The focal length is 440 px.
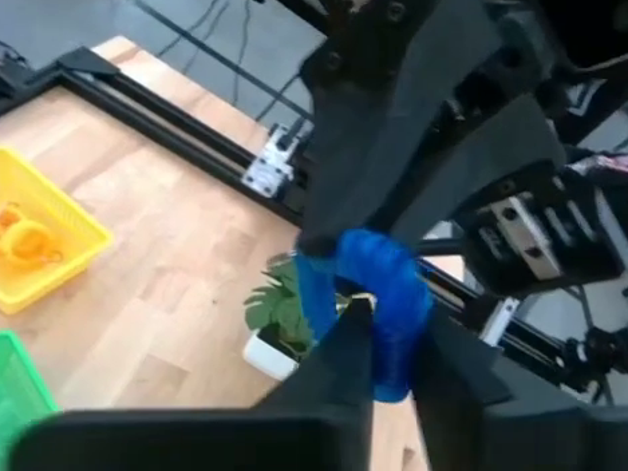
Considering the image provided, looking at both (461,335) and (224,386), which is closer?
(461,335)

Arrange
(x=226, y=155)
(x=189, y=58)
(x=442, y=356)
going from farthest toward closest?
(x=189, y=58) → (x=226, y=155) → (x=442, y=356)

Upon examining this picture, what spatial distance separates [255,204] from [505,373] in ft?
2.067

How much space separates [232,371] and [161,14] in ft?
8.239

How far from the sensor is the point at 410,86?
11.0 centimetres

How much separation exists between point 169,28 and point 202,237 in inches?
89.02

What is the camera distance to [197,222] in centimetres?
60.5

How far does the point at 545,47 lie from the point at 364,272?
3.99 inches

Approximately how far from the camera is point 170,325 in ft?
1.629

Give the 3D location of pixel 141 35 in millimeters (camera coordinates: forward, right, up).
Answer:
(2274, -879, 1023)

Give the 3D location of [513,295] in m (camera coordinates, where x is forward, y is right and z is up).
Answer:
(0.182, 0.087, -0.026)

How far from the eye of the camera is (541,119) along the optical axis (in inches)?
4.88

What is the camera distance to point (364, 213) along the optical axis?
0.321 ft

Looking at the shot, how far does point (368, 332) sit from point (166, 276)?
0.486 m

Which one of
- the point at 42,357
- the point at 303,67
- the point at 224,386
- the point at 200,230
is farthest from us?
the point at 200,230

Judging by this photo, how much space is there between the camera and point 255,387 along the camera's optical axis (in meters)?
0.497

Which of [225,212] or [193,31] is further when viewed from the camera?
[193,31]

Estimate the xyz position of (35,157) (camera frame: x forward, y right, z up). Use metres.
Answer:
(0.547, -0.337, 0.095)

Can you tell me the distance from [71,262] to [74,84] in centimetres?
33.1

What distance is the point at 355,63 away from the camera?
0.131 metres

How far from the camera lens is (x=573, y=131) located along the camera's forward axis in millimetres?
3456

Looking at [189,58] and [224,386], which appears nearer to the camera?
[224,386]

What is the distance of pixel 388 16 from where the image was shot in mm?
119
